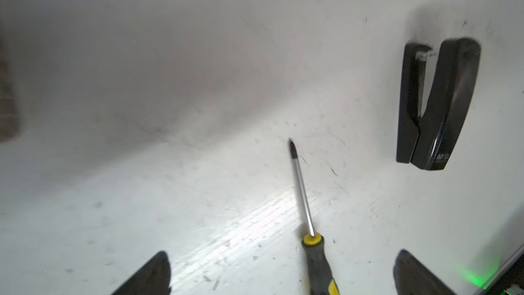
1. If the arm was aimed at the black stapler at [428, 135] but stopped at the screwdriver at [324, 294], on which side of its target did it miss, left or right?
(A) right
(B) left
(B) left
2. To get the black stapler at [428, 135] sliding toward the screwdriver at [324, 294], which side of it do I hit, right or left, camera view?
(A) left
(B) right
(B) right
